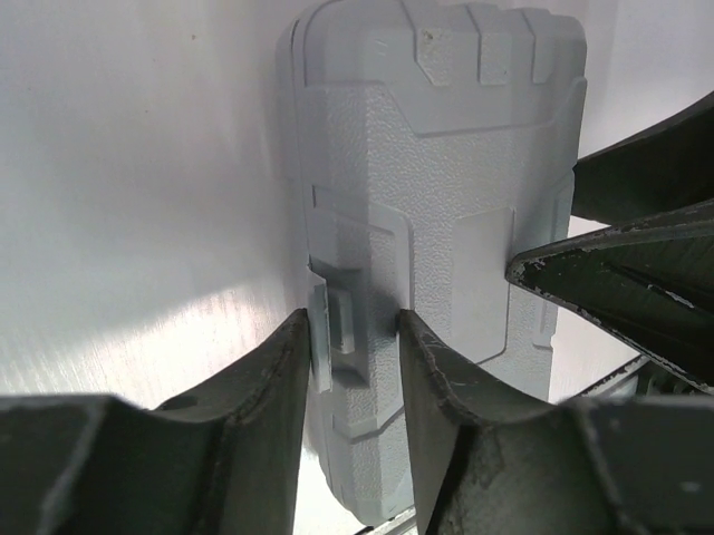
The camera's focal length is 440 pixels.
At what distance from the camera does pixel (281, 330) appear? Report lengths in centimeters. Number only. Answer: 12.3
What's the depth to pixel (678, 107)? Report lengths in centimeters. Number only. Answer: 29.4
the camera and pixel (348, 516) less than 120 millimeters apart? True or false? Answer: False
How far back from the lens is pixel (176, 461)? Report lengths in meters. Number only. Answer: 0.049
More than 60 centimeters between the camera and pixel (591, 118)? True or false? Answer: False
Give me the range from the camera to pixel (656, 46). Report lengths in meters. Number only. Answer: 0.261
